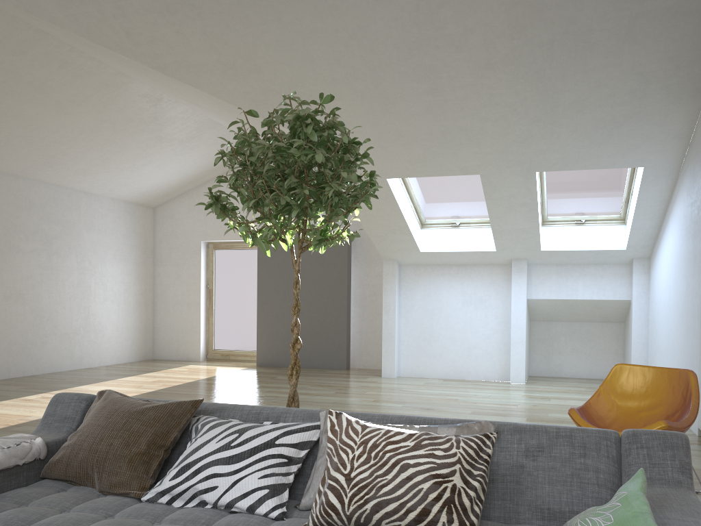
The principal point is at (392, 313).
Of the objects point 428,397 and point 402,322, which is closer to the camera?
point 428,397

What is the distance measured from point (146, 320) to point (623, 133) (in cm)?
865

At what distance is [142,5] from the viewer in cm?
483

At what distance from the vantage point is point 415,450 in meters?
1.81

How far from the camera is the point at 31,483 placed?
2292 millimetres

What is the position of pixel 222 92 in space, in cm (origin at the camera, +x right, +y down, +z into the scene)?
(-160, -208, 572)

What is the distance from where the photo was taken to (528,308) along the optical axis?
28.9ft

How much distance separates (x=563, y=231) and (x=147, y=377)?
19.8 feet

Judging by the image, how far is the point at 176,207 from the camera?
1098 centimetres

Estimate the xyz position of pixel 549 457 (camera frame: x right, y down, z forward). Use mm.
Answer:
(518, 477, 2007)

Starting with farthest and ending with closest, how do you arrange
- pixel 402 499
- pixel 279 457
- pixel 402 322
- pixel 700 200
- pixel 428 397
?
pixel 402 322
pixel 428 397
pixel 700 200
pixel 279 457
pixel 402 499

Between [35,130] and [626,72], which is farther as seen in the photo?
[35,130]

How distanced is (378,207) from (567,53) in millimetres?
3151

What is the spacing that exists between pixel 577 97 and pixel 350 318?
570 centimetres

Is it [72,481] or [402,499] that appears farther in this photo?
[72,481]

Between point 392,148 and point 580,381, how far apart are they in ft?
15.0

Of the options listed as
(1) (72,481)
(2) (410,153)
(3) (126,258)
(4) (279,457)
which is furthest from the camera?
(3) (126,258)

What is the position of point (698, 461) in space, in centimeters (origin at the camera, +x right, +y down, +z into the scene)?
(217, 105, 431)

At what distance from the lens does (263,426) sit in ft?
7.11

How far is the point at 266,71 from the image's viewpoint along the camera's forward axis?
5389 mm

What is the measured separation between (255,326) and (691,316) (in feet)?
24.3

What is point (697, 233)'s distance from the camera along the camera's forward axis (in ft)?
17.3

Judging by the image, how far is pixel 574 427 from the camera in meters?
2.07
